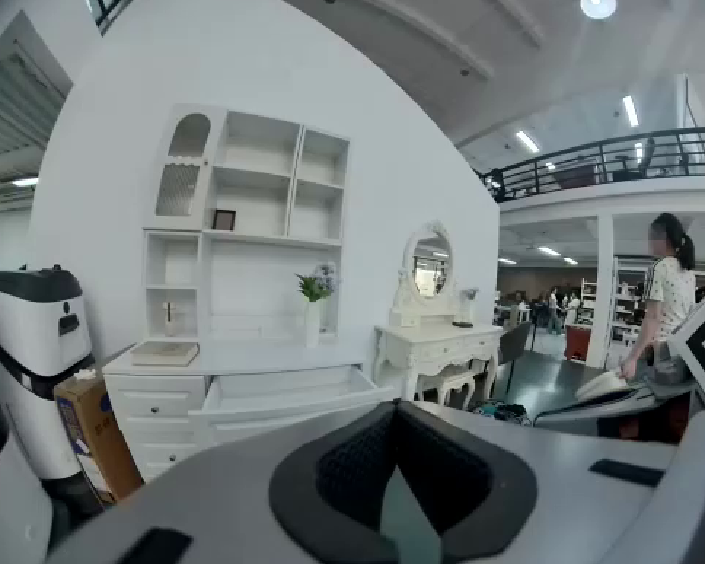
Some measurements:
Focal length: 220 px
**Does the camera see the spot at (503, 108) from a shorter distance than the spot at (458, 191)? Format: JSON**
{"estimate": false}

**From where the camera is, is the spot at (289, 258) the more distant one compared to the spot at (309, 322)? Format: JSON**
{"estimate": true}

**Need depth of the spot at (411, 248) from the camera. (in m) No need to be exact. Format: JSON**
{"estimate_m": 1.6}

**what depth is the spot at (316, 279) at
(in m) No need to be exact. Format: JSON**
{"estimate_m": 0.9}

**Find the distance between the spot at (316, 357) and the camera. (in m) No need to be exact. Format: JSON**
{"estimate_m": 0.9}

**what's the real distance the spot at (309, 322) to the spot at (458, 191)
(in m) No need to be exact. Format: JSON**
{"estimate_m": 1.8}

